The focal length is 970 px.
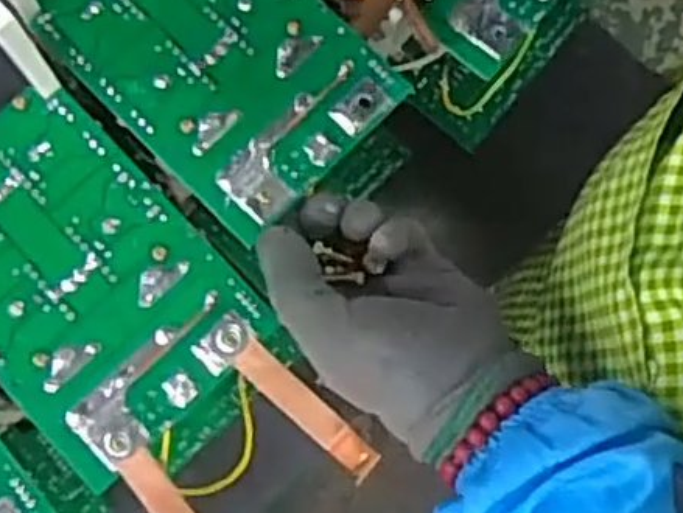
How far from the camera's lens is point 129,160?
0.452 m

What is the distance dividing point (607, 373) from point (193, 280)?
0.195 meters

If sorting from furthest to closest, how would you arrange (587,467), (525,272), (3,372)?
(525,272), (3,372), (587,467)

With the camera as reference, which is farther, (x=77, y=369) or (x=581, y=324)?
(x=581, y=324)

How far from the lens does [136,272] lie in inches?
17.45

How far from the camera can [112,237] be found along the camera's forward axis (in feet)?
1.462

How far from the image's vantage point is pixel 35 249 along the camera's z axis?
442mm

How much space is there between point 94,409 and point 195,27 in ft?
0.613

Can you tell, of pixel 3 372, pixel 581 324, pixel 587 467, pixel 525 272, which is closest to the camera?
pixel 587 467

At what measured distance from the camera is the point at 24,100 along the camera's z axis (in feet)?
1.478

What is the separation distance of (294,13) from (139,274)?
147 mm

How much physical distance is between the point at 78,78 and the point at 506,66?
0.682 feet

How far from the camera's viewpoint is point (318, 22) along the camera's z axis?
1.536 feet

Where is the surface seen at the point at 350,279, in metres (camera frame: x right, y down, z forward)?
(0.004, 0.011, 0.460)

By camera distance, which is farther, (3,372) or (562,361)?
(562,361)

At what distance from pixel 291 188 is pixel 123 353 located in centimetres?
10.8

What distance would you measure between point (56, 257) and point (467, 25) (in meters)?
0.226

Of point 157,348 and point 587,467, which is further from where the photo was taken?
point 157,348

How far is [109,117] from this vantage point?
455 millimetres

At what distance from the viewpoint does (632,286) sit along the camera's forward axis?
431mm

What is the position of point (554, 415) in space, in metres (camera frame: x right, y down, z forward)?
(0.082, 0.061, 0.381)

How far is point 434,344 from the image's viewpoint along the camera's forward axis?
0.412 metres

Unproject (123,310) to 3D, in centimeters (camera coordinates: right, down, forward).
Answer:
(-10.0, 2.5, 44.0)
